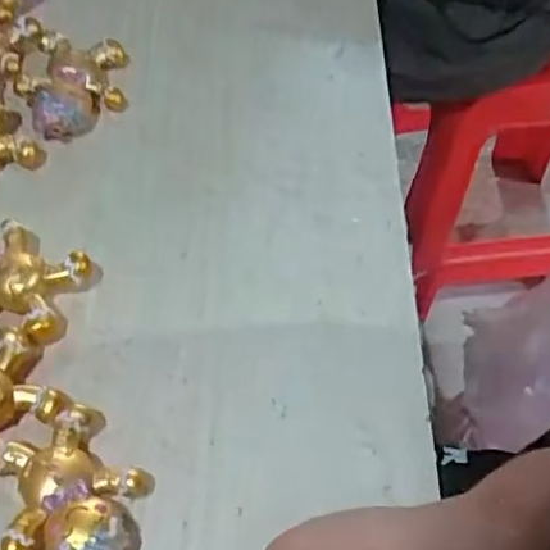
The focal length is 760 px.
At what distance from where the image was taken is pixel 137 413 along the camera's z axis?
1.587ft

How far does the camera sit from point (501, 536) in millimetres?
256

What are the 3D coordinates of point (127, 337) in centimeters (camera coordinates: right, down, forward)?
(-10.1, 4.3, 52.0)

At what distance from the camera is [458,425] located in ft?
3.032

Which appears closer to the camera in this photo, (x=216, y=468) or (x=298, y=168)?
(x=216, y=468)

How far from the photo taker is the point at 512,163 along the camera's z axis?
60.51 inches

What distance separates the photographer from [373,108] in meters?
0.653

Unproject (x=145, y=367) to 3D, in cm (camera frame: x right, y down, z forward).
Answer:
(-8.7, 6.2, 50.4)

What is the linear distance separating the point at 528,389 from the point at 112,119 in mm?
545

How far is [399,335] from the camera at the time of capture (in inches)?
20.62

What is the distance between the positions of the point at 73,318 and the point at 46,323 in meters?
0.026

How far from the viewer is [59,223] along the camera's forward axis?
1.857 feet

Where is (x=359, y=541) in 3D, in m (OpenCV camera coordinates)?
(0.029, 0.091, 0.254)

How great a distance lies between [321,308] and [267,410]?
0.094m

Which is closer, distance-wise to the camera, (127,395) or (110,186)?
(127,395)

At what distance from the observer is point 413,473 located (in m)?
0.455

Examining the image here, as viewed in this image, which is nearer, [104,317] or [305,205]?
[104,317]

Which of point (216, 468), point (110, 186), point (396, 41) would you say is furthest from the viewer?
point (396, 41)

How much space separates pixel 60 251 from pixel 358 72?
29.4 cm

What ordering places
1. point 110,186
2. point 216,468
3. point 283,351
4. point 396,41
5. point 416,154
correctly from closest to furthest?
point 216,468, point 283,351, point 110,186, point 396,41, point 416,154

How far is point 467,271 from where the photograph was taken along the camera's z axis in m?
1.354

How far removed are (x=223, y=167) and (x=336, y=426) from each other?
23.8cm

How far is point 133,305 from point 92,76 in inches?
8.36
